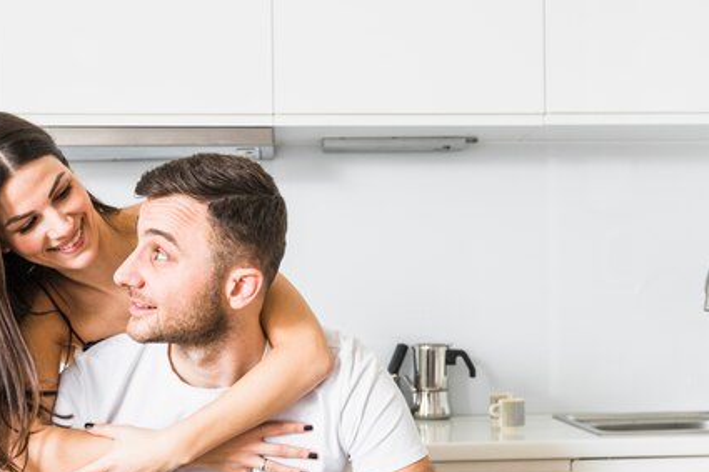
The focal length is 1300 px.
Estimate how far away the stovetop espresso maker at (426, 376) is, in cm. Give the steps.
Endpoints: (387, 370), (476, 370)
Real size ≈ 22.7 cm
Apparent size = 476 - 387 = 89 px
Depth = focal length · real size / apparent size = 1300 · 22.7 / 89 = 331.6 cm
